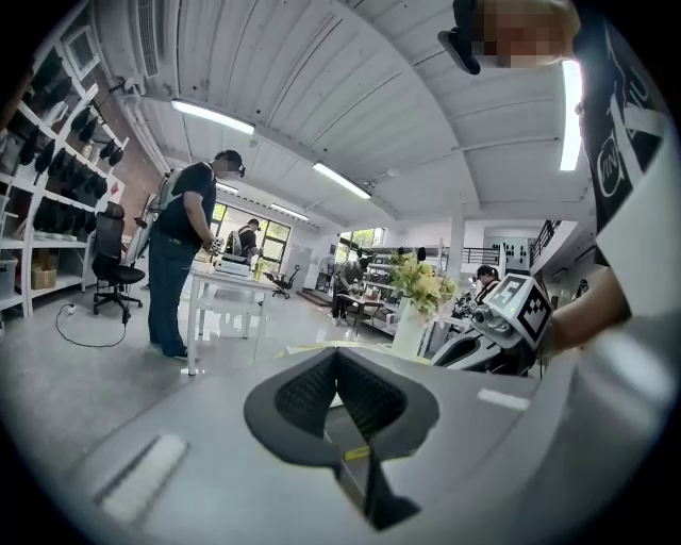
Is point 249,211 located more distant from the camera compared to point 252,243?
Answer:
Yes.
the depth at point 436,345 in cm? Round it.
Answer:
272 centimeters.
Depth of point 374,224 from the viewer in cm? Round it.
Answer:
476 centimeters.
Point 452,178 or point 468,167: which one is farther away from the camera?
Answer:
Point 452,178.
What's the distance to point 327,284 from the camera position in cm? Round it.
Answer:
547 centimeters.
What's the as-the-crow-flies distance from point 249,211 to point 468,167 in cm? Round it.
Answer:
573 centimeters.
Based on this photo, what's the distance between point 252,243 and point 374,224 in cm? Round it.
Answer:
354 centimeters.
